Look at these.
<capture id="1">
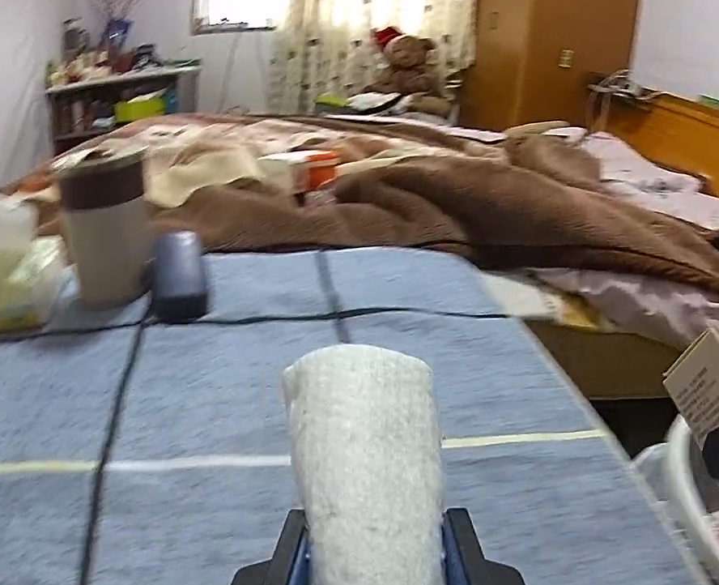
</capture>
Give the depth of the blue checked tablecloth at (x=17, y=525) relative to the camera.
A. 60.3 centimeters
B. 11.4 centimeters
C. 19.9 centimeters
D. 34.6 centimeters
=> C.
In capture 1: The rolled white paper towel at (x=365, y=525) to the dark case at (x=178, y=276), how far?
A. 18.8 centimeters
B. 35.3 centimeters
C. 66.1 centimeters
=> B.
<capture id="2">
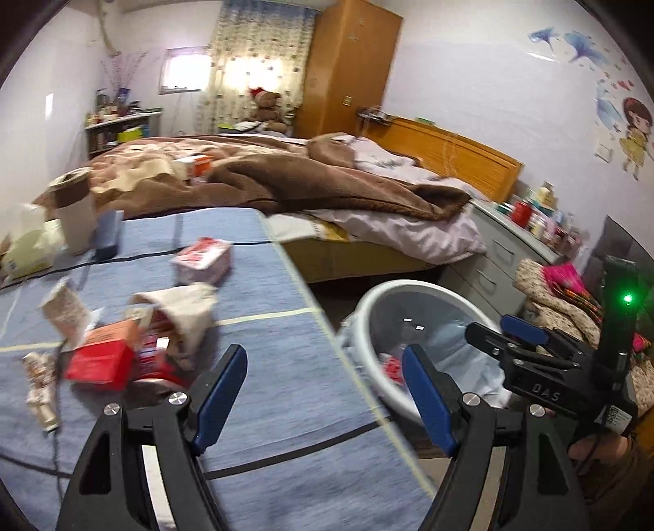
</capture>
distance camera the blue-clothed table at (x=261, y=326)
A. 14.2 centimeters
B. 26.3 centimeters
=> B.
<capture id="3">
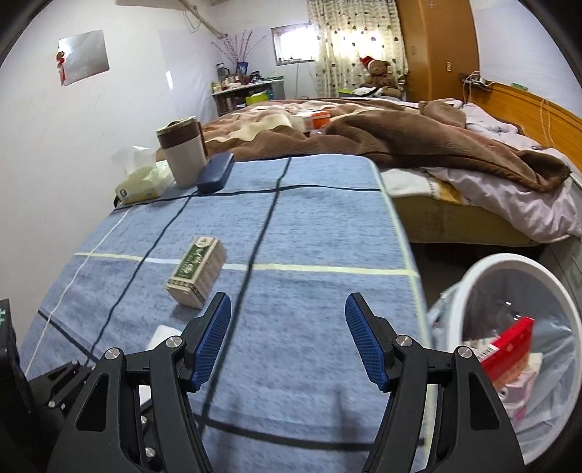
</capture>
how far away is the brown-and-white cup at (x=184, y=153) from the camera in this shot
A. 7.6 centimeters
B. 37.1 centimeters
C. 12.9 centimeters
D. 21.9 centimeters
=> B.
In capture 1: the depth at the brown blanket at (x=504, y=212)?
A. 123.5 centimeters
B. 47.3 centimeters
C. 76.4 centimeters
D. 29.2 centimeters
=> C.
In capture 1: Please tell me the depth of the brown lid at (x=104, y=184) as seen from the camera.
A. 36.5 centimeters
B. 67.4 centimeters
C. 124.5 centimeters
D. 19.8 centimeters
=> A.
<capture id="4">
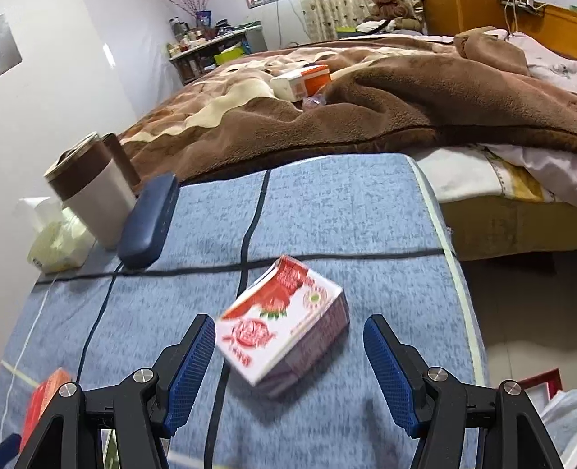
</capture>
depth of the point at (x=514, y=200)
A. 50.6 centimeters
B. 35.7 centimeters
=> B.
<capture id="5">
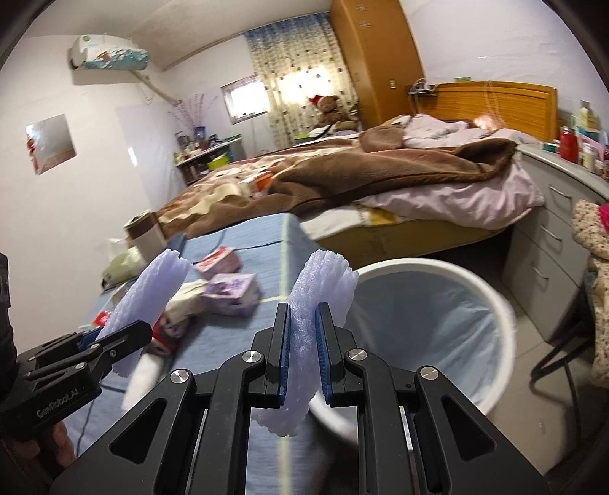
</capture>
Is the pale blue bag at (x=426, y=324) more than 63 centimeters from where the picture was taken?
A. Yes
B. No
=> B.
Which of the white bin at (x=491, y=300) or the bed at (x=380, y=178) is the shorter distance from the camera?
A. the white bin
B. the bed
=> A.
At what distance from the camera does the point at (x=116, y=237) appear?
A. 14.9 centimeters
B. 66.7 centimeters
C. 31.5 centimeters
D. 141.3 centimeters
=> D.
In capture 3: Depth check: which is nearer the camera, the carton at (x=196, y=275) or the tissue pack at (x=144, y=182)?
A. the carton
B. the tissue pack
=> A.
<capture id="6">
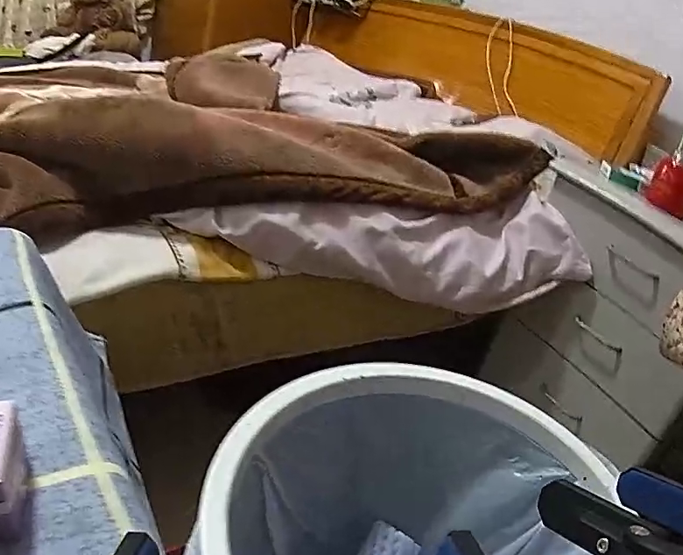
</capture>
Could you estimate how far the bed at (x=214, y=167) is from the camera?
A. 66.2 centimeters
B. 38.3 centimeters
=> A.
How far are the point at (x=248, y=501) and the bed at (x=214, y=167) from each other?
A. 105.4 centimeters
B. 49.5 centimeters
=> B.
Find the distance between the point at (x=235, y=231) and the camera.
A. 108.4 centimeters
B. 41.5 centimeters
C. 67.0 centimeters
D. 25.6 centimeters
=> C.
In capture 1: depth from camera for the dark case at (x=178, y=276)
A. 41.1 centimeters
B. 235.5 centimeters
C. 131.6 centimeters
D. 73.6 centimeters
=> A.
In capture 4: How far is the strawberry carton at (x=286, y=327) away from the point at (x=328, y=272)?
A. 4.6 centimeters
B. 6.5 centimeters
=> B.
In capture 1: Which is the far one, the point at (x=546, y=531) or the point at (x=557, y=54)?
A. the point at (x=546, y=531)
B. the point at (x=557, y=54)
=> B.
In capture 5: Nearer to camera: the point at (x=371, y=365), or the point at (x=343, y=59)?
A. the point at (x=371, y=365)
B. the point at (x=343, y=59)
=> A.
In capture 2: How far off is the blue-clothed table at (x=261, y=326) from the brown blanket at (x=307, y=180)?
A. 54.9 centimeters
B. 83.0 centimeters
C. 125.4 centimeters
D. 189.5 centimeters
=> A.
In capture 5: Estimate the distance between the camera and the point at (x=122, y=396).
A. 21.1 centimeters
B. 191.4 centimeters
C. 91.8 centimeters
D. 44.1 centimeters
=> A.
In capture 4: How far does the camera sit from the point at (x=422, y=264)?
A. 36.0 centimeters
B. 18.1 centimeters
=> B.
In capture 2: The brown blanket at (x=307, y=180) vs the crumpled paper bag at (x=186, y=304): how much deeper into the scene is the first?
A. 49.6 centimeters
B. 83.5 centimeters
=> A.
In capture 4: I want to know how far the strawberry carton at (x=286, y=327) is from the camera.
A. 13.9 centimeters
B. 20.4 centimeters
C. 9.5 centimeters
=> A.
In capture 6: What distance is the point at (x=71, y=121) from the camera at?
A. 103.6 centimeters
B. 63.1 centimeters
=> B.
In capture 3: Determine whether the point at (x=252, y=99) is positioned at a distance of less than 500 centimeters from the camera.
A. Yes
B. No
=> A.
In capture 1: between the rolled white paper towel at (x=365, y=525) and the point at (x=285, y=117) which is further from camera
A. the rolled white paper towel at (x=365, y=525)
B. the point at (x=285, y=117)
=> B.
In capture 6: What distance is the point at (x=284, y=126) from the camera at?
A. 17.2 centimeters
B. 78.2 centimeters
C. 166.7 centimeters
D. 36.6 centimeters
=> B.
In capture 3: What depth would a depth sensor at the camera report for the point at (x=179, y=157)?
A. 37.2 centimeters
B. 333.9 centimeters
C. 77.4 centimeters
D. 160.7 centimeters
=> A.
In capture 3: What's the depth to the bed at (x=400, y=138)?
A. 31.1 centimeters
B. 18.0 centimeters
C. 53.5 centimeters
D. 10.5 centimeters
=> C.
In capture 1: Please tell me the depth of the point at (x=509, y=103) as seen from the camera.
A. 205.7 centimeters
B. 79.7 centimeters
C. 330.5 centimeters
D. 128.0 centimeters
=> A.
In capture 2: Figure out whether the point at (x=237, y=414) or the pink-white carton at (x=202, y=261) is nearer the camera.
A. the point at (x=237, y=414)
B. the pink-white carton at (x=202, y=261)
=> A.
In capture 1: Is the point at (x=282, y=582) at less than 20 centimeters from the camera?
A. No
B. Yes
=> B.
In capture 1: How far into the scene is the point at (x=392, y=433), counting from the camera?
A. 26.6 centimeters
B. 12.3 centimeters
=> B.
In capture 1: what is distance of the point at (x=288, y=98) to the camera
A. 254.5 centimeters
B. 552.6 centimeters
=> A.
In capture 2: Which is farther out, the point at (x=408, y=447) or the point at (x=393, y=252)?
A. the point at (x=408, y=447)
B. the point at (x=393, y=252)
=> B.
